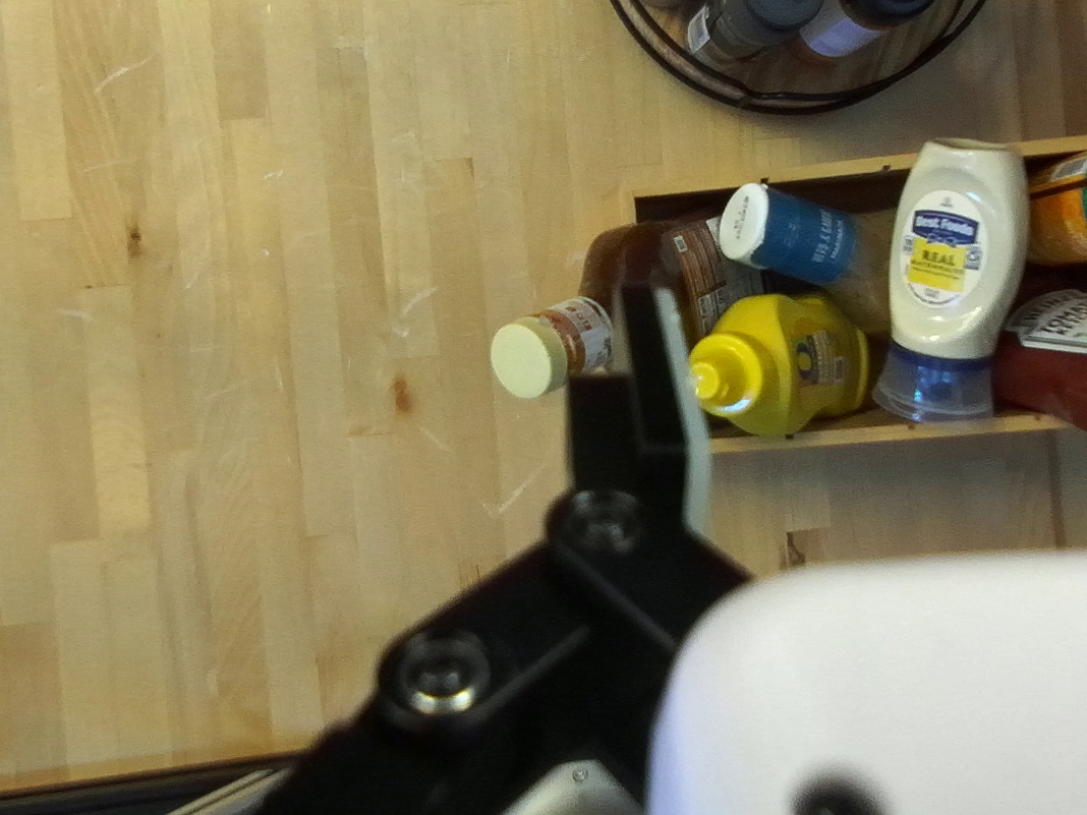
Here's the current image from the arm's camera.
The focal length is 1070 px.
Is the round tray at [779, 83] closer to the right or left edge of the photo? Right.
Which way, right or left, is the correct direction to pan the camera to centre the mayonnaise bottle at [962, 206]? Right.
